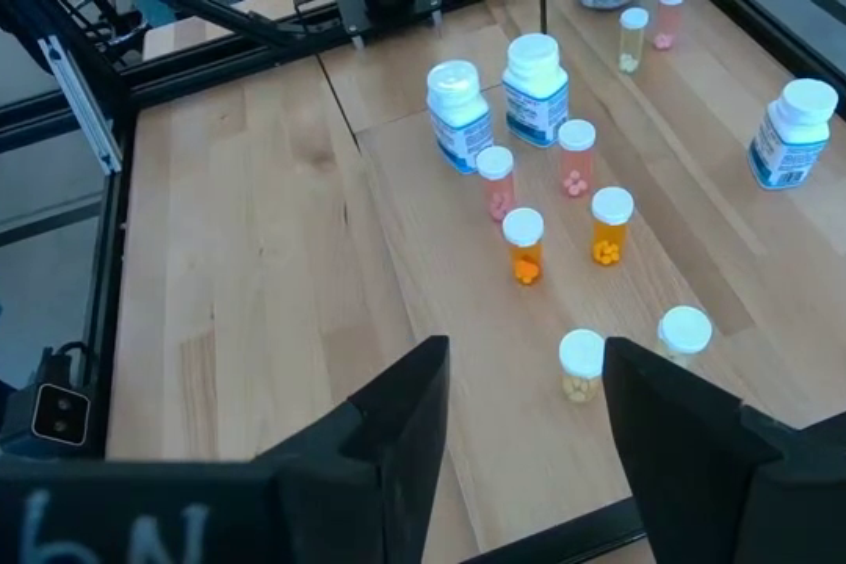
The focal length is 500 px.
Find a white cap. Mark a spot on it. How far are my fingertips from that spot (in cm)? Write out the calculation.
Where the fingertips would meet: at (529, 365), depth ≈ 10.9 cm
White cap: at (685, 326), depth ≈ 28.2 cm
Ahead = object depth - fingertip depth = 28.2 - 10.9 = 17.3 cm
Right of the fingertips ≈ 10.5 cm
Down from the fingertips ≈ 0.8 cm
Total distance = √(ahead² + right² + down²) = √(17.3² + 10.5² + 0.8²) = 20.3 cm
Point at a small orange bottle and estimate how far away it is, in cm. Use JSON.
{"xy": [611, 201], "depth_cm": 33.3}
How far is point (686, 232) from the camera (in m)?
0.438
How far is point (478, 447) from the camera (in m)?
0.323
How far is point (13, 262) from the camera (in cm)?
157.2
